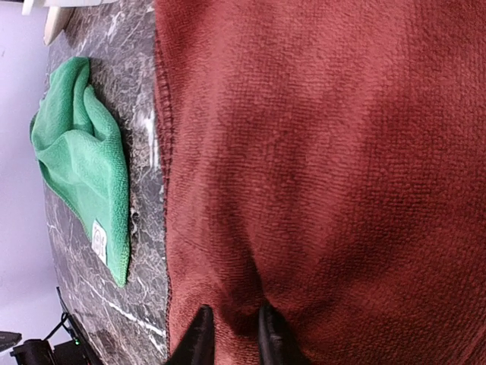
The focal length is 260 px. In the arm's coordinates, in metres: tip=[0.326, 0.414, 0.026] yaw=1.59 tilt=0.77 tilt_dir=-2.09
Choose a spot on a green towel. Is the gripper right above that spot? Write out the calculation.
Green towel: at (74, 133)
Spot straight below the gripper: (236, 315)
Offset right in the picture ≈ -0.162 m
Offset up in the picture ≈ 0.086 m
Picture right, in the arm's axes = (cos(yaw), sin(yaw)) = (cos(1.59), sin(1.59)) = (-0.019, 1.000)
Picture up, in the arm's axes = (-sin(yaw), cos(yaw)) = (-1.000, -0.019)
Move = offset right × picture right + offset up × picture up = -0.162 × (-0.019, 1.000) + 0.086 × (-1.000, -0.019) = (-0.083, -0.164) m
New position = tip + move = (0.326, 0.414) + (-0.083, -0.164) = (0.243, 0.250) m
Distance to move = √((-0.083)² + (-0.164)²) = 0.184 m
Lined up (within 0.02 m)? 0.184 ≥ 0.02, so no
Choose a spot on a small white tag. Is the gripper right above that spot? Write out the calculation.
Small white tag: at (99, 242)
Spot straight below the gripper: (236, 315)
Offset right in the picture ≈ -0.162 m
Offset up in the picture ≈ -0.008 m (measured parallel to the ground, though from here the point appears above the landing spot)
Picture right, in the arm's axes = (cos(yaw), sin(yaw)) = (cos(1.59), sin(1.59)) = (-0.019, 1.000)
Picture up, in the arm's axes = (-sin(yaw), cos(yaw)) = (-1.000, -0.019)
Move = offset right × picture right + offset up × picture up = -0.162 × (-0.019, 1.000) + (-0.008) × (-1.000, -0.019) = (0.011, -0.162) m
New position = tip + move = (0.326, 0.414) + (0.011, -0.162) = (0.337, 0.252) m
Distance to move = √(0.011² + (-0.162)²) = 0.162 m
Lined up (within 0.02 m)? 0.162 ≥ 0.02, so no
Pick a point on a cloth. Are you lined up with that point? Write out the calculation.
Cloth: at (323, 125)
Spot straight below the gripper: (236, 315)
Offset right in the picture ≈ 0.032 m
Offset up in the picture ≈ 0.069 m
Picture right, in the arm's axes = (cos(yaw), sin(yaw)) = (cos(1.59), sin(1.59)) = (-0.019, 1.000)
Picture up, in the arm's axes = (-sin(yaw), cos(yaw)) = (-1.000, -0.019)
Move = offset right × picture right + offset up × picture up = 0.032 × (-0.019, 1.000) + 0.069 × (-1.000, -0.019) = (-0.070, 0.031) m
New position = tip + move = (0.326, 0.414) + (-0.070, 0.031) = (0.256, 0.445) m
Distance to move = √((-0.070)² + 0.031²) = 0.077 m
Lined up (within 0.02 m)? 0.077 ≥ 0.02, so no
